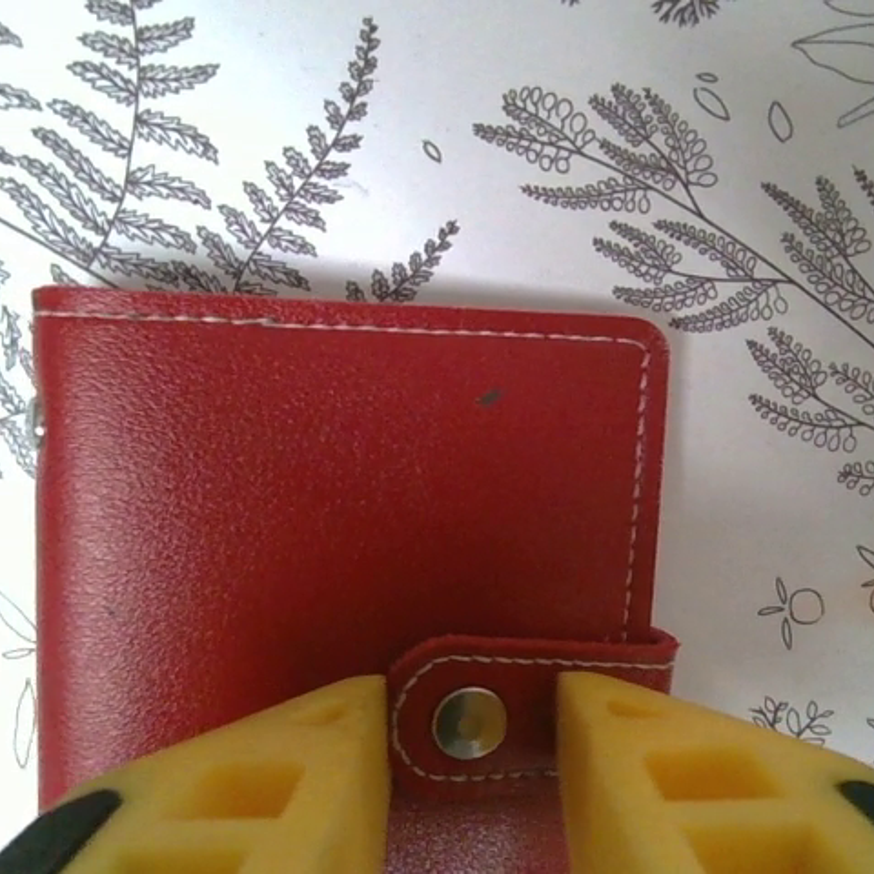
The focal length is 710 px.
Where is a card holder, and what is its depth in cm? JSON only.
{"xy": [335, 528], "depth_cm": 9.0}
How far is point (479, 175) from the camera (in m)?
0.10
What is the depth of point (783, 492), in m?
0.10
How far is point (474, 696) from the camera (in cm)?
8.9
